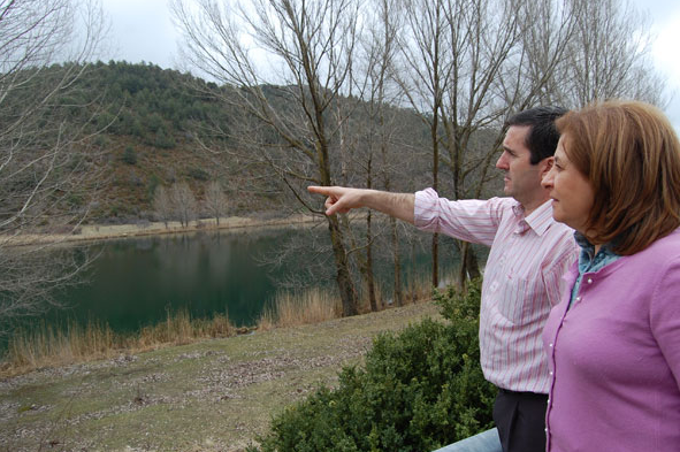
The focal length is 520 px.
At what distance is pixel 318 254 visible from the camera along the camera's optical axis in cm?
1571

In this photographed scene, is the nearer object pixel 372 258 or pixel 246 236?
pixel 372 258

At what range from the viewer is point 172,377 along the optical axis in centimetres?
857

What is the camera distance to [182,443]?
572 centimetres

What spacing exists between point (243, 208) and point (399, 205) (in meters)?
52.3

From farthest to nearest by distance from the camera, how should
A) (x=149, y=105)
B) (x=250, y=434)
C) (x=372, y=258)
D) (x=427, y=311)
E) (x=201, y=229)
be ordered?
(x=149, y=105) → (x=201, y=229) → (x=372, y=258) → (x=427, y=311) → (x=250, y=434)

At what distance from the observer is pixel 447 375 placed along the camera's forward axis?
302 cm

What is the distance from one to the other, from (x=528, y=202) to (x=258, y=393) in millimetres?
6116

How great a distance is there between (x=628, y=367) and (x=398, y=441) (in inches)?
63.7

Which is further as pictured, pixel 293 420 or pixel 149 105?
pixel 149 105

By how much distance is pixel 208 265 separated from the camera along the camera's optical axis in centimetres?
3067

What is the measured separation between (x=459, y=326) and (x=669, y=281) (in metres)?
2.50

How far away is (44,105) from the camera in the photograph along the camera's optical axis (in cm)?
792

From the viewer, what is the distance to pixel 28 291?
331 inches

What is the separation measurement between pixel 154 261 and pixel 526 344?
3377cm

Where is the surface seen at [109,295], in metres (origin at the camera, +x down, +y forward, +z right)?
(3.00, 22.65, -9.99)

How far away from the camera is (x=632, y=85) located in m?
16.1

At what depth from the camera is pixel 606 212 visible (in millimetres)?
1214

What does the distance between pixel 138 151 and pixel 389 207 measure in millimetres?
79970

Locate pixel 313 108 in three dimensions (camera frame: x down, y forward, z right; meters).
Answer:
(-3.20, 14.22, -0.72)

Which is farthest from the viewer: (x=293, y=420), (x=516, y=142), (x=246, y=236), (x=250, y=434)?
(x=246, y=236)

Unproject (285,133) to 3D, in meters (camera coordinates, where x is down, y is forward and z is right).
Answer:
(-2.46, 13.96, -1.45)

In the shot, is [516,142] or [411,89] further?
[411,89]
